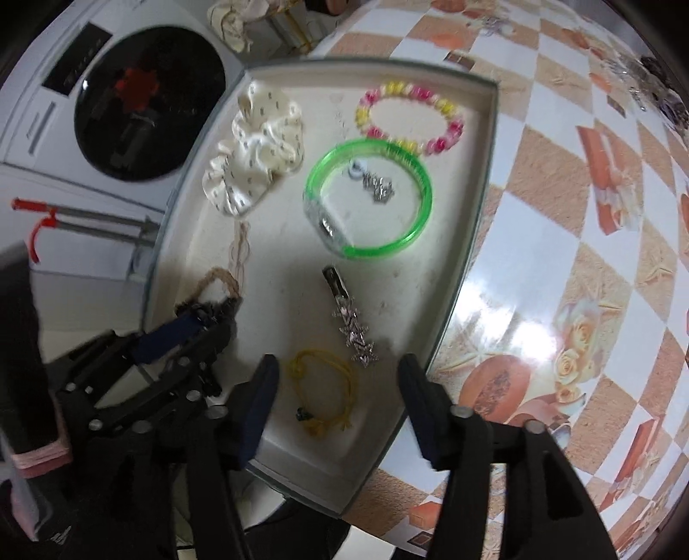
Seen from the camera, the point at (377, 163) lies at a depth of 15.5 cm.
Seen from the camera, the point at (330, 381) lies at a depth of 16.1 cm.
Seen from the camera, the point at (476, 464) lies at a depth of 5.3 cm.
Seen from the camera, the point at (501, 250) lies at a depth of 13.6 cm.
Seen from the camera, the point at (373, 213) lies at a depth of 15.5 cm.
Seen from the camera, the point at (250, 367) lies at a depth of 17.9 cm.
